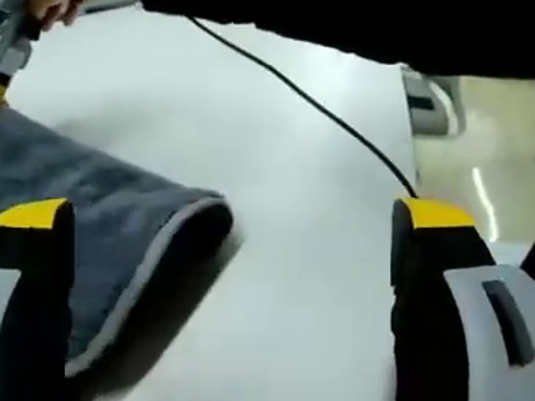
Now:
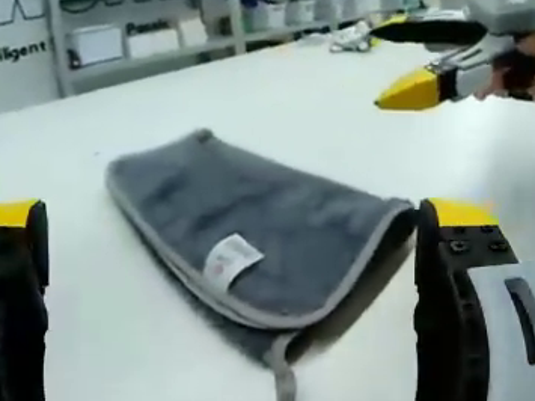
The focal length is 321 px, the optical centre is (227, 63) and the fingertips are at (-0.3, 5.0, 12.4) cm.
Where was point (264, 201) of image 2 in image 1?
[32, 188]
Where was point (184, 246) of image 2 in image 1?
out of view
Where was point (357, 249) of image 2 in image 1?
[134, 263]
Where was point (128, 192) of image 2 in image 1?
out of view
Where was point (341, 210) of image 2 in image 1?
[120, 203]
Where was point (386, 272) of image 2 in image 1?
[195, 288]
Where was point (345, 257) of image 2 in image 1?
[118, 274]
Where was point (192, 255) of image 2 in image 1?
out of view
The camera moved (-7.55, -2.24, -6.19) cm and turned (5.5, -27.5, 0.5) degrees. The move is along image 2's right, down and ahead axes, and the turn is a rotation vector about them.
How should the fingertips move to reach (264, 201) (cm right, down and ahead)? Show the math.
In image 1: (32, 188)
Lens distortion: too large to triangulate
Estimated depth ≈ 28.7 cm
Right of the camera ≈ 3.6 cm
Down from the camera ≈ 13.2 cm
From the fingertips = (right, down, depth) - fingertips = (3.6, 13.2, 28.7) - (-0.3, 5.0, 12.4) = (3.9, 8.2, 16.3) cm
Is that point where the fingertips would close? no
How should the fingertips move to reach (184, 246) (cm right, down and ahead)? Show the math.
In image 1: out of view, so can't triangulate
Estimated depth ≈ 23.4 cm
Right of the camera ≈ -3.6 cm
Down from the camera ≈ 15.2 cm
From the fingertips = (right, down, depth) - fingertips = (-3.6, 15.2, 23.4) - (-0.3, 5.0, 12.4) = (-3.3, 10.2, 11.0) cm
Is that point where the fingertips would close? no
